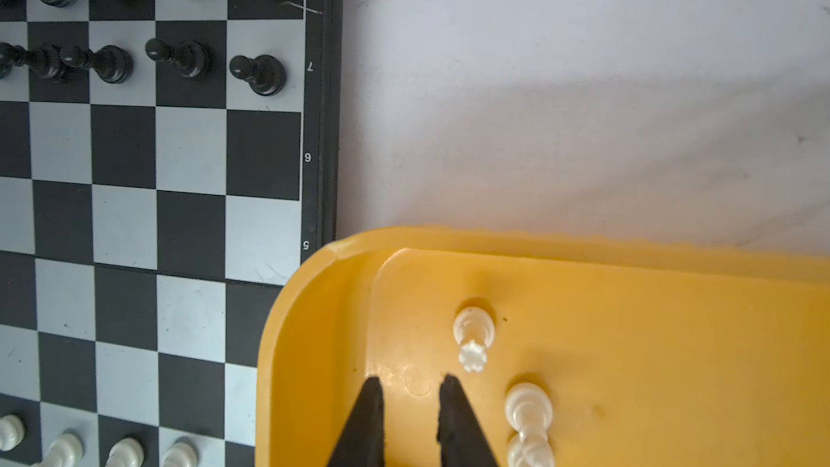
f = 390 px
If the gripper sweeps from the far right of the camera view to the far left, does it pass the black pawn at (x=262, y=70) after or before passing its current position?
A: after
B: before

A

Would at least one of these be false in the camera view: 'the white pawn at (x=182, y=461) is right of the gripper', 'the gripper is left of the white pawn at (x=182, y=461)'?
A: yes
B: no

A

